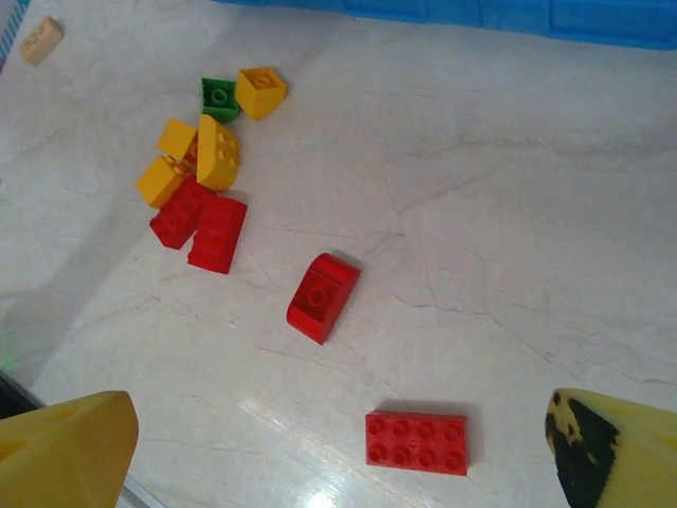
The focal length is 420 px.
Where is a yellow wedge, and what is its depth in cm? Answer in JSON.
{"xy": [259, 93], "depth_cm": 35.0}
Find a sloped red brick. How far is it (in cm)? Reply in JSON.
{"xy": [323, 296], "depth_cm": 30.1}
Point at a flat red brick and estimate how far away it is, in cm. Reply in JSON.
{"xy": [416, 441], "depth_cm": 26.1}
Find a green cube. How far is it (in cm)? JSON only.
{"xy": [218, 97], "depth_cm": 38.1}
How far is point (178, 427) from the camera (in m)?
0.355
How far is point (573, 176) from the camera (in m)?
0.269
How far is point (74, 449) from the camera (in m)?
0.074
